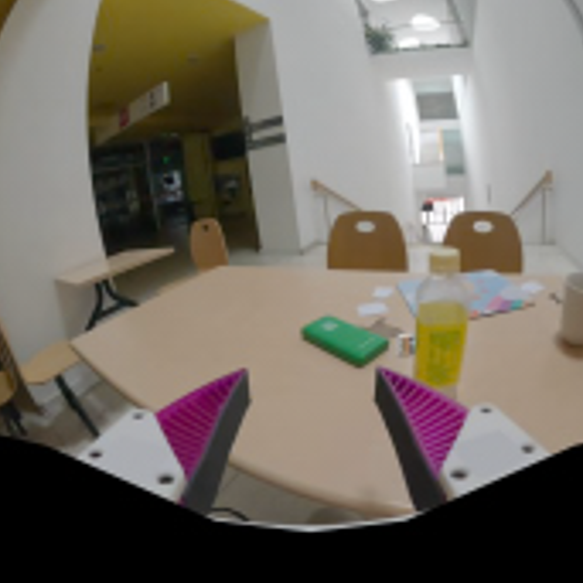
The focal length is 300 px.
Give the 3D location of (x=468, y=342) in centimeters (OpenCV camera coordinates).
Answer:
(27.4, 8.7, 40.4)

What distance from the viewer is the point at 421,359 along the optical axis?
30.3 cm

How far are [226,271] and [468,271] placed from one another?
3.027 ft

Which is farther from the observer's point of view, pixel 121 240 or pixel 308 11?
pixel 121 240

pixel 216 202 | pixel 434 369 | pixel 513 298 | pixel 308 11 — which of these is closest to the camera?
pixel 434 369

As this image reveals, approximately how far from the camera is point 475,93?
4.767m

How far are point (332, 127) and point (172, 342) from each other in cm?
442.6

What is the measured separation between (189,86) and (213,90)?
0.612 metres

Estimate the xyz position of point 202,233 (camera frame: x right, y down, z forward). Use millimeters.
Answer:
(-630, -397, 2018)

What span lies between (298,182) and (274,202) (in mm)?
422

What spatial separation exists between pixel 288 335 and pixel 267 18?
4.049m

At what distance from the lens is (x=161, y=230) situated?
773.2 centimetres

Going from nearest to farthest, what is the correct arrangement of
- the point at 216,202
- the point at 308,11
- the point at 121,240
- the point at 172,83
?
the point at 308,11 → the point at 172,83 → the point at 121,240 → the point at 216,202

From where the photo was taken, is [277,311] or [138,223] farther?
[138,223]

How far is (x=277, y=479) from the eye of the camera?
0.257 m

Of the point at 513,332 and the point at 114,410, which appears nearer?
the point at 513,332

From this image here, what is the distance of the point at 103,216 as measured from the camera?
649.1cm

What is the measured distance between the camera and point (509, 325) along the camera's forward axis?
16.17 inches

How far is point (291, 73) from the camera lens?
3.118 metres

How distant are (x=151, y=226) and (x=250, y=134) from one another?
5.376 metres

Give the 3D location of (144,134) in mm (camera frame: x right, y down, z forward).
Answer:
(-3931, -3952, 6316)

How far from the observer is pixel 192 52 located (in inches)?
121.89

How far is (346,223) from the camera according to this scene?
1.297 metres
